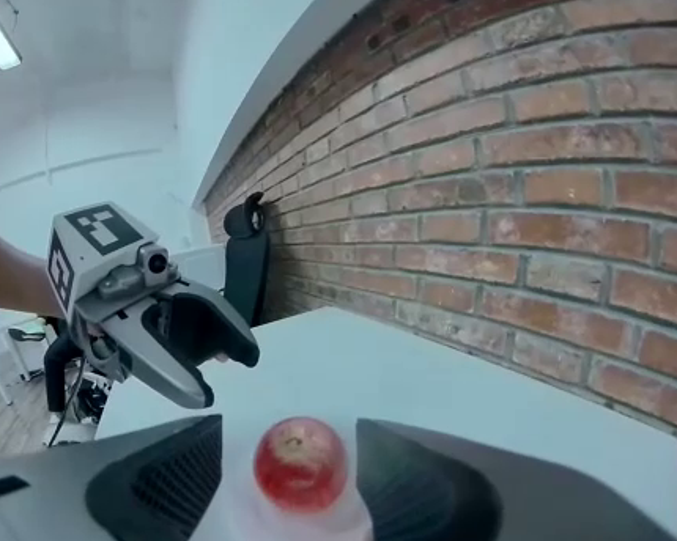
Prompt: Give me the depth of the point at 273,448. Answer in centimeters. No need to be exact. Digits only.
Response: 14

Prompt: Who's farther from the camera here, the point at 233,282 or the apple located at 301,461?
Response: point at 233,282

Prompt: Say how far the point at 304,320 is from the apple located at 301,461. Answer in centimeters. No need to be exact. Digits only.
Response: 50

